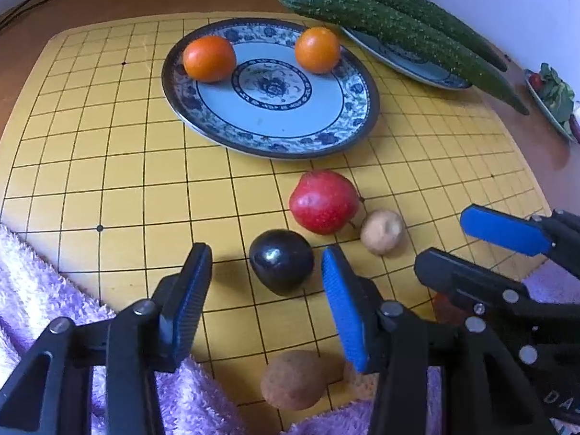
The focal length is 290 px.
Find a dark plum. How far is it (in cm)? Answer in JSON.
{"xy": [281, 261], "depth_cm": 11.0}
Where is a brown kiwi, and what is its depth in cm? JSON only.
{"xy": [293, 379], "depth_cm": 8.7}
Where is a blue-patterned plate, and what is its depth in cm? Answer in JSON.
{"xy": [272, 131], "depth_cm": 17.2}
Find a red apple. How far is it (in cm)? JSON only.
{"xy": [323, 202], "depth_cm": 12.5}
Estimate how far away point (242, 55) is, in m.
0.210
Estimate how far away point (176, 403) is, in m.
0.084
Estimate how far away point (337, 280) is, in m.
0.095
